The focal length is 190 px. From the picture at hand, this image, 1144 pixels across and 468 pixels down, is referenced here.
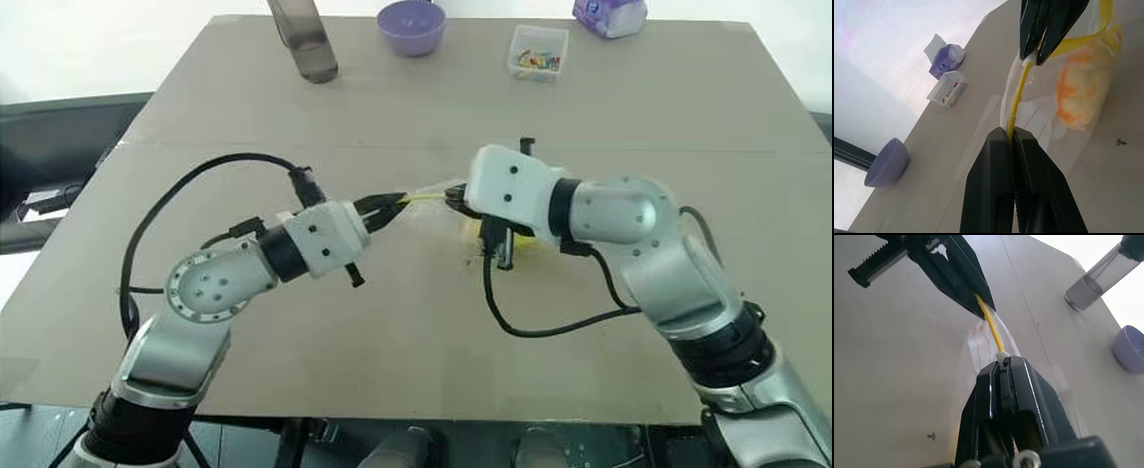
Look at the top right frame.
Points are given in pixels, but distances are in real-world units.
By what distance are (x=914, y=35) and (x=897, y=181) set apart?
619 millimetres

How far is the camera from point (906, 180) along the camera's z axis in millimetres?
433

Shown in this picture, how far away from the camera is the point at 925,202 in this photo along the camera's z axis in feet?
1.074

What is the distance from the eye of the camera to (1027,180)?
2.43 inches

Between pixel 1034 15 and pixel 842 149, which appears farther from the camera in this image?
pixel 842 149

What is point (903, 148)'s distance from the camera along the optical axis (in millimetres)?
488

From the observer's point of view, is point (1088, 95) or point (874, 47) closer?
point (1088, 95)

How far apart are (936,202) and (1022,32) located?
0.299 meters

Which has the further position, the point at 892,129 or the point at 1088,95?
the point at 892,129

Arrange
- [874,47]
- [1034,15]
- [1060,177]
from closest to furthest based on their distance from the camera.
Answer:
1. [1060,177]
2. [1034,15]
3. [874,47]

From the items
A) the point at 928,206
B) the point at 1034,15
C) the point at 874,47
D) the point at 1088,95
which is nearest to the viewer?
the point at 1034,15

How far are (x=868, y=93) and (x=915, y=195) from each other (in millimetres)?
560

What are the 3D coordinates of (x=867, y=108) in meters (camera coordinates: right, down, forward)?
(-0.480, -0.033, 0.748)

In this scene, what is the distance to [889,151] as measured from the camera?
0.518m

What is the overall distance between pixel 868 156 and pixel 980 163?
824mm

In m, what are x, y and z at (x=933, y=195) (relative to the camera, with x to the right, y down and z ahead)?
(-0.095, 0.134, 0.325)

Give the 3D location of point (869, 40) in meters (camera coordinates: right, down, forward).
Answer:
(-0.455, -0.292, 0.721)

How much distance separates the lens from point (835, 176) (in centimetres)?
68.4

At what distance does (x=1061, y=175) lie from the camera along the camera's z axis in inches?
2.60

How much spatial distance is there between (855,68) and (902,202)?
579 mm

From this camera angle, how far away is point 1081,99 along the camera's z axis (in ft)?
0.607

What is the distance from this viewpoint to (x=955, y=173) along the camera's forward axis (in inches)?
12.50

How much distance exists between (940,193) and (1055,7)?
1.012ft
